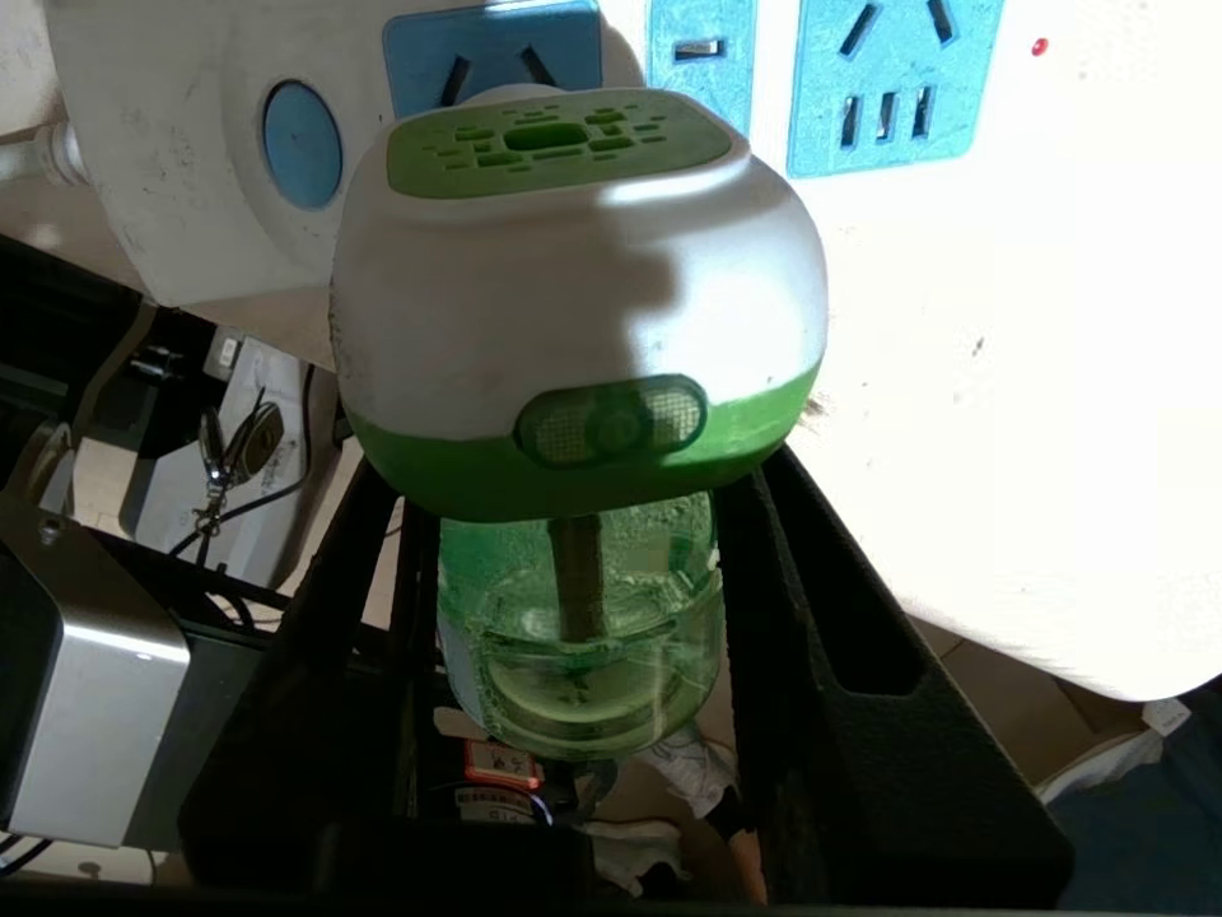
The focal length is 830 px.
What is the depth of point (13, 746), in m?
0.372
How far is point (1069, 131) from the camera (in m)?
0.182
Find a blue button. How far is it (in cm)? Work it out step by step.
Position in the image: (298, 125)
Edges: (302, 83), (302, 206)
Apparent size = 206 - 83 = 123 px
True size ≈ 2.4 cm
Depth = focal length * true size / apparent size = 830 * 2.4 / 123 = 16.2 cm
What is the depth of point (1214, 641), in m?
0.298
